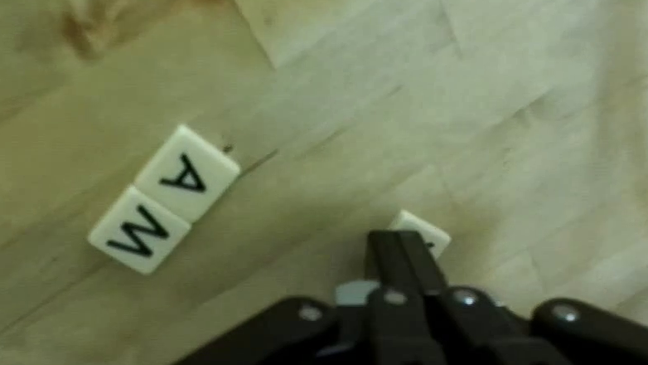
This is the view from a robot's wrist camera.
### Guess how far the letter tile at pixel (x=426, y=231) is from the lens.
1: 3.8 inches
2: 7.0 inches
2

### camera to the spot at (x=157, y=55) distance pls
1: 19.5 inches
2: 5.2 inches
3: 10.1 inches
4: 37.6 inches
2

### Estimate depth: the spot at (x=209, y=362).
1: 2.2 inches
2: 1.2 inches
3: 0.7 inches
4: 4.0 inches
4

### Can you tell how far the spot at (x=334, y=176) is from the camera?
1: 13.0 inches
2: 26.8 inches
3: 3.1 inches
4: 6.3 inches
4

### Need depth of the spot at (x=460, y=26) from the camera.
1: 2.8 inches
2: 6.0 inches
2

